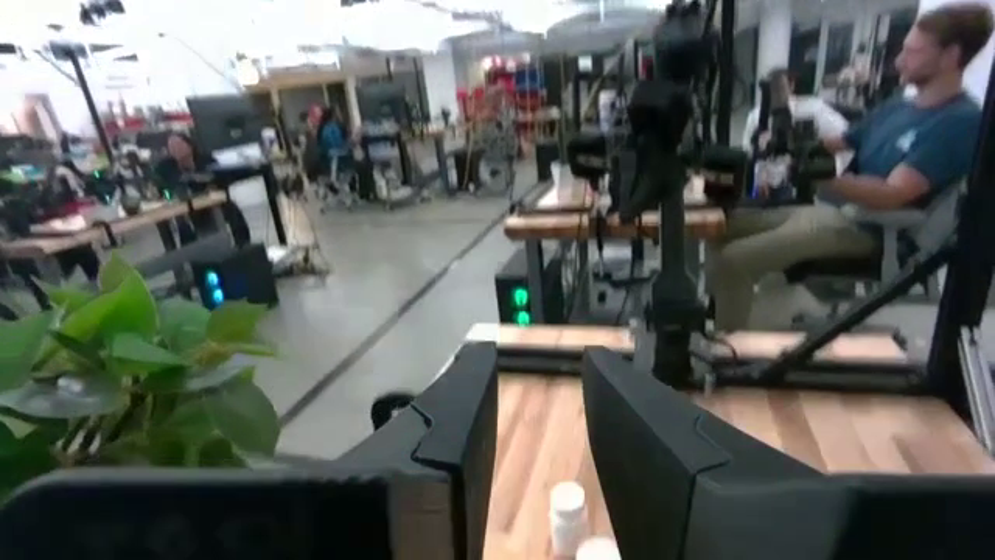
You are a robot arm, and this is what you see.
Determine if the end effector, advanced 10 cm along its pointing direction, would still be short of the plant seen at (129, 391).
No
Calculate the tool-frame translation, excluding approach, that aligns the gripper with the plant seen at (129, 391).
Left: 157 mm and down: 51 mm
